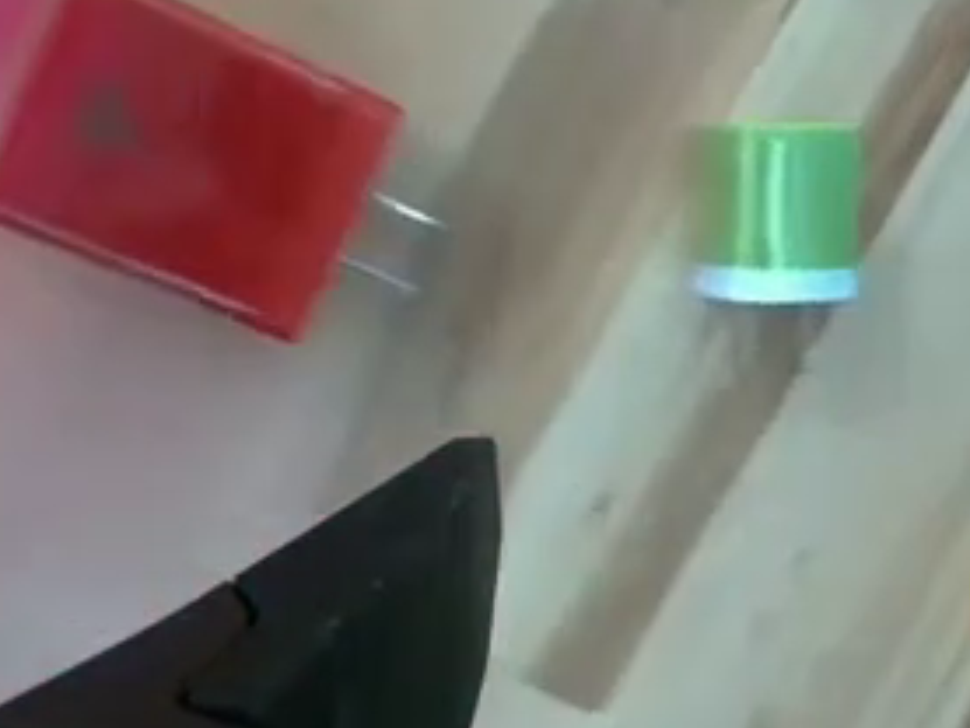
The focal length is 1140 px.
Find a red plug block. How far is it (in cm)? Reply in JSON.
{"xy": [194, 145], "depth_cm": 18.5}
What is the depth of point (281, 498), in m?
0.223
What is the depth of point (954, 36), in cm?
25.2
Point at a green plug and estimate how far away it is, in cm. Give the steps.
Pixel: (772, 211)
Edge pixels: (777, 124), (777, 306)
Apparent span = 306 − 124 = 182 px
True span ≈ 3.4 cm
Distance = focal length × true span / apparent span = 1140 × 3.4 / 182 = 21.3 cm
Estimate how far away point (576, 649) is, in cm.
24.6
